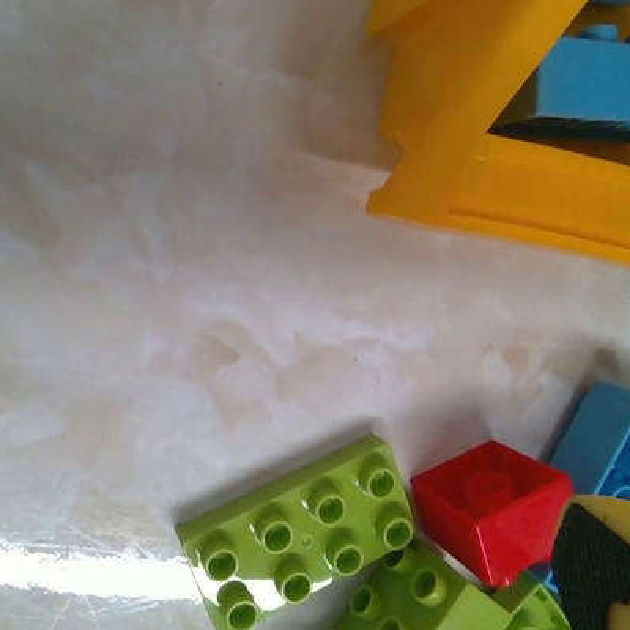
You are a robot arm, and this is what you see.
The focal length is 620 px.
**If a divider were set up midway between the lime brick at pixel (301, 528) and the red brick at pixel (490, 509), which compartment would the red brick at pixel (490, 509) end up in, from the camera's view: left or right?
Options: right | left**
right

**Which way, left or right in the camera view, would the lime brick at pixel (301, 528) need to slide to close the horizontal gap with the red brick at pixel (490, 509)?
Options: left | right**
right

